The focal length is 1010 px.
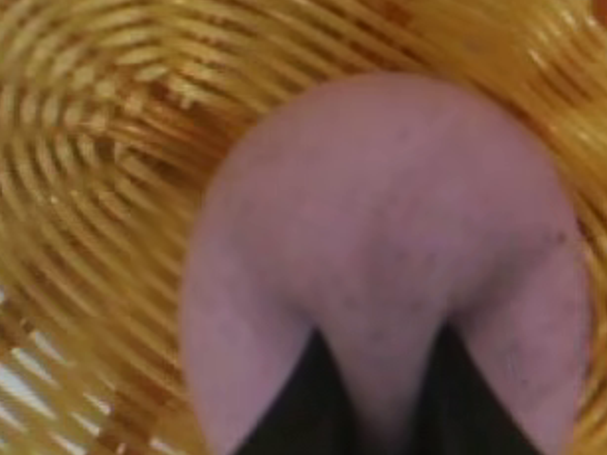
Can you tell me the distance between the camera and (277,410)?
0.100 meters

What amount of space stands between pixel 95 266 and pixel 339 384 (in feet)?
0.238

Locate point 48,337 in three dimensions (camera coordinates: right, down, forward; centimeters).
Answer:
(-3.9, 1.7, 16.4)

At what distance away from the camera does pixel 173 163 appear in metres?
0.164

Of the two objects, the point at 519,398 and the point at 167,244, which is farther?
the point at 167,244

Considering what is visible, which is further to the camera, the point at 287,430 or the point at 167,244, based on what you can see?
the point at 167,244

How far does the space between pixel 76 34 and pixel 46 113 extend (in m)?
0.013

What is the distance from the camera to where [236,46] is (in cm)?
15.7

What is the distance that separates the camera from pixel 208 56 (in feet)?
0.508

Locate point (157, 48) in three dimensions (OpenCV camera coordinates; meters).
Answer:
(-0.023, -0.028, 0.158)

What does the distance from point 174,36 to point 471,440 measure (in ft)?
0.284

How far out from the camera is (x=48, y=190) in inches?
6.52

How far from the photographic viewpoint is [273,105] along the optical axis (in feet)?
0.519

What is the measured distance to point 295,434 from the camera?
9.6 cm

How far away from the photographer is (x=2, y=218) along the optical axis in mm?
162

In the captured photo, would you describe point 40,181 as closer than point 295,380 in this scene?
No
